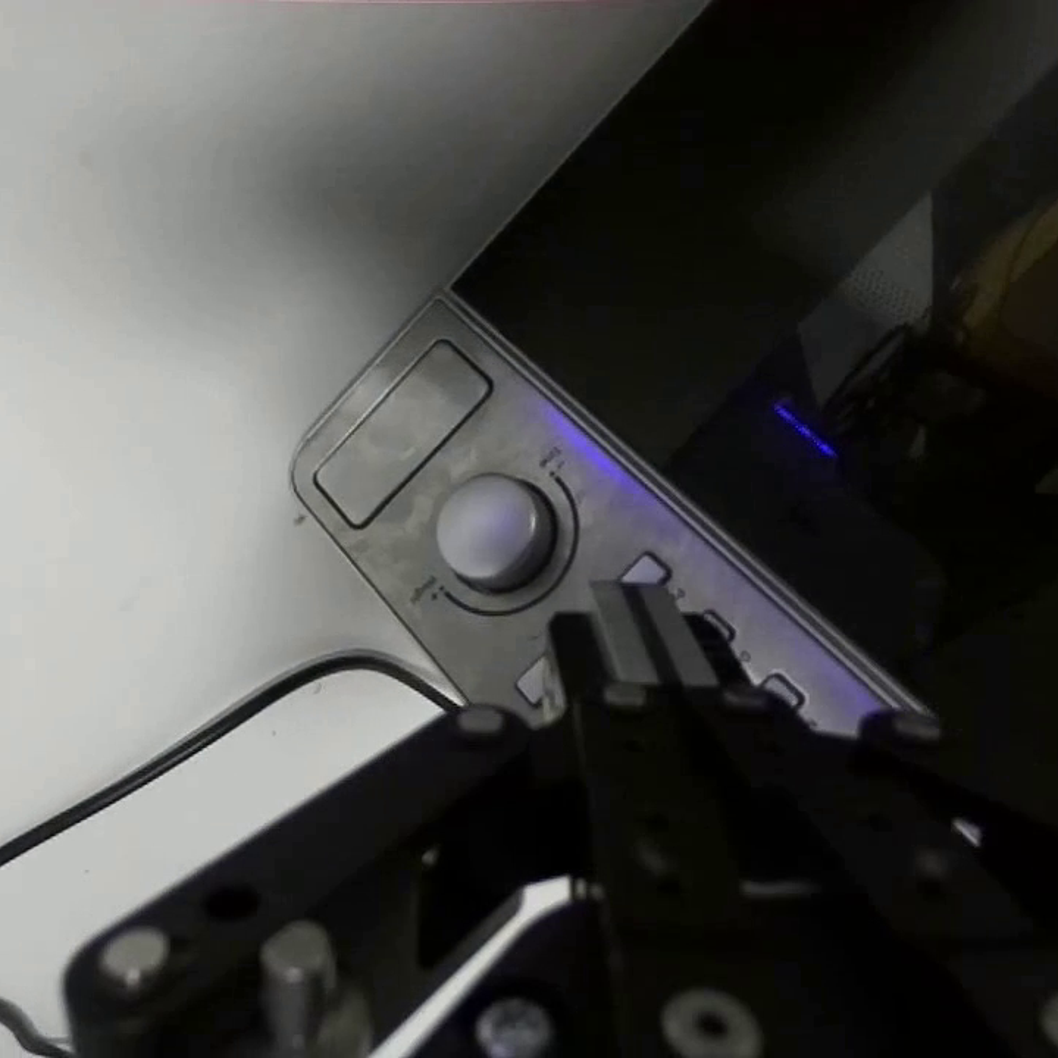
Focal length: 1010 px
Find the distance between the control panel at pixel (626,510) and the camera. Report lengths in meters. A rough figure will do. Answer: The camera is 0.26 m from the control panel at pixel (626,510).
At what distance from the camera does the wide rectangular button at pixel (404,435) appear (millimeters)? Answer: Approximately 299 mm.
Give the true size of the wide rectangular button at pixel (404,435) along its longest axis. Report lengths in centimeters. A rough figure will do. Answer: Best guess, 6 cm.
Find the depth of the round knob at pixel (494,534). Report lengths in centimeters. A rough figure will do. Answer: It's 27 cm away.
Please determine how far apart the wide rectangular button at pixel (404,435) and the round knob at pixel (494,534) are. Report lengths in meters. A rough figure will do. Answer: ~0.05 m
